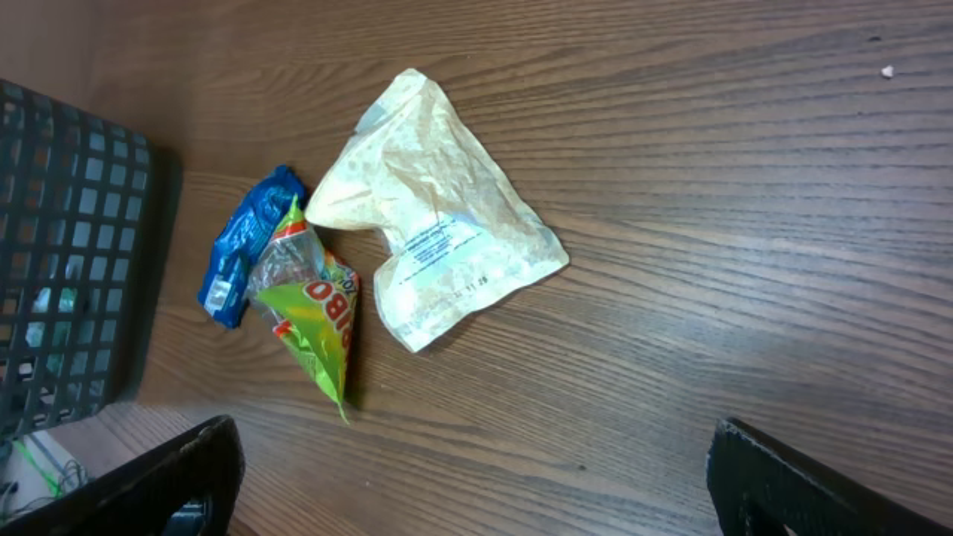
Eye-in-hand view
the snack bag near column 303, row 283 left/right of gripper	left
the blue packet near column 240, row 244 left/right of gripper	left
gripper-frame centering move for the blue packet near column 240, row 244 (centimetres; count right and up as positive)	[-22, -10]
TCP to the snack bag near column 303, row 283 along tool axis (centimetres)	27
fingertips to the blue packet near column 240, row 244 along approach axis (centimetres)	35
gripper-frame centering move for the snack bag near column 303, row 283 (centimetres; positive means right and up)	[-14, -10]
